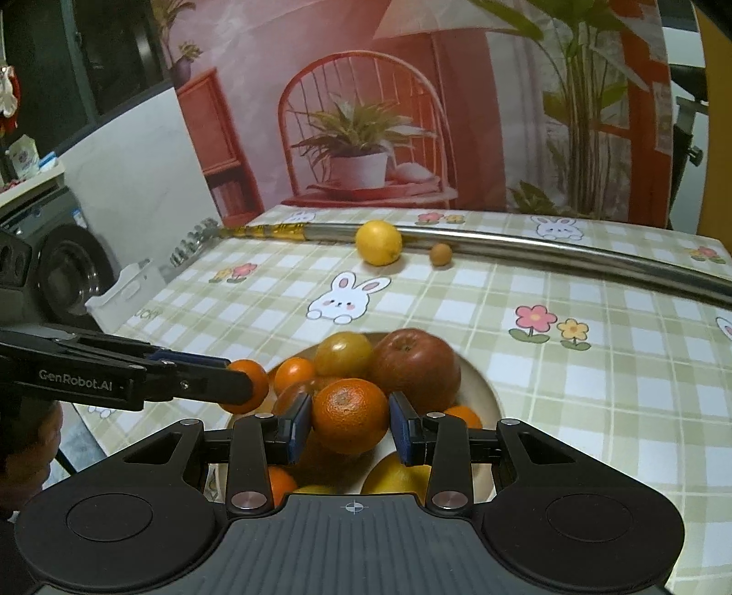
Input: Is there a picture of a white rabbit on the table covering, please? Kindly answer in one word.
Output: Yes
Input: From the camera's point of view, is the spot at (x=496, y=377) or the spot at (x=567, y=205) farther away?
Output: The spot at (x=567, y=205)
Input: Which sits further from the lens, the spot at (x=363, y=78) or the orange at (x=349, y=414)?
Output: The spot at (x=363, y=78)
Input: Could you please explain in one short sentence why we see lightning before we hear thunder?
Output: Light travels much faster than sound.
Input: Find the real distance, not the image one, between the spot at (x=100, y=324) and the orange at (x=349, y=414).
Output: About 128.2 cm
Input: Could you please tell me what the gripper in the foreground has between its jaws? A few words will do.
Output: A round orange fruit
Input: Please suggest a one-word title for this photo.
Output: Harvest
